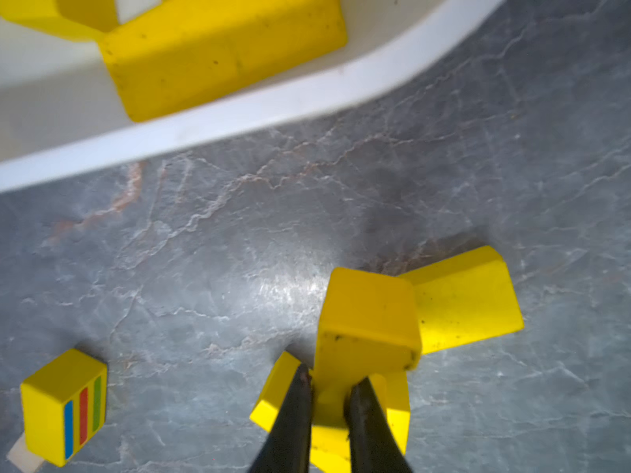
Relative to the camera, is the yellow striped block near (63,406) farther off than point (460,124)?
[1] No [2] Yes
2

How far away does point (545,68) sit from the point where this was shot?
[1] 8.8 cm [2] 4.8 cm
1

Estimate the camera's range to point (250,142).
[1] 24.4 cm [2] 11.9 cm
2

From the yellow striped block near (63,406), how far is point (545,68)?
[1] 14.1 cm [2] 54.2 cm [3] 7.2 cm [4] 27.7 cm
4

Which lies at the greater depth: point (491,62) or point (190,332)?
[1] point (190,332) [2] point (491,62)
1

